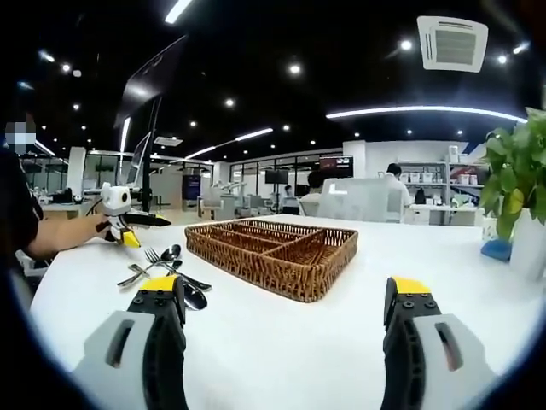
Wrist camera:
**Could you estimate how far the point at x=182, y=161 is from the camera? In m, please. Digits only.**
5.194

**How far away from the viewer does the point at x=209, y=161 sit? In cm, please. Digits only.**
547.9

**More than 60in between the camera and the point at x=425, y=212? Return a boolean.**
true

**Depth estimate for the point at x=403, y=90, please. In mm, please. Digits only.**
2224

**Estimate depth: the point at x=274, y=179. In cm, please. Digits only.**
454.2

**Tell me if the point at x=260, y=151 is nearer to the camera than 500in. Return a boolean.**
true

